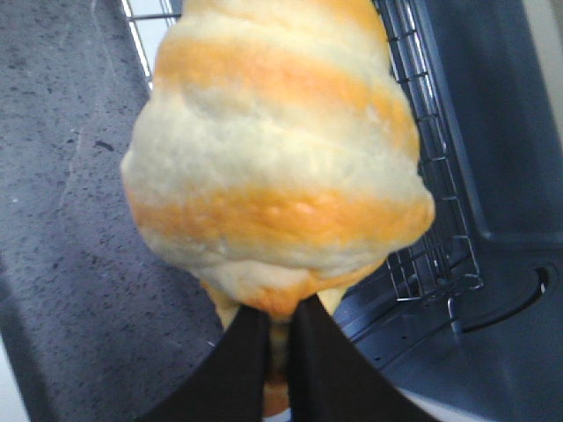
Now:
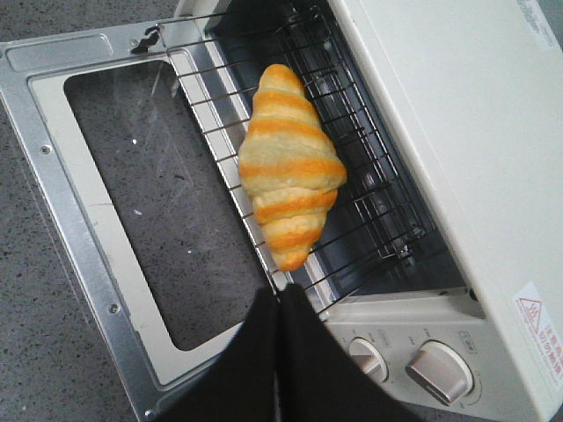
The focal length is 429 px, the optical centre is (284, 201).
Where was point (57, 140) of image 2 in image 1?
out of view
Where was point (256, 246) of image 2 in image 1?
hidden
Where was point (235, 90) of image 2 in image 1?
hidden
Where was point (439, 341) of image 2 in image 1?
out of view
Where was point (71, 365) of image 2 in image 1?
out of view
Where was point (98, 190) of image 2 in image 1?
out of view
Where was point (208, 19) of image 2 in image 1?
out of view
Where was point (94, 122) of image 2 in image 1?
out of view
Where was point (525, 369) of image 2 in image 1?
out of view
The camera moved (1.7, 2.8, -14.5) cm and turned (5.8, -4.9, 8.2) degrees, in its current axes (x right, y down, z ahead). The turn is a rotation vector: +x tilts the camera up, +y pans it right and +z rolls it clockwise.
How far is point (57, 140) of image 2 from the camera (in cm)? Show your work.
Same point in image 1: out of view, so can't triangulate
Depth ~ 30.4 cm
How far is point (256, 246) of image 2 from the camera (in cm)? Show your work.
Same point in image 1: hidden, so can't triangulate
Depth ~ 34.6 cm
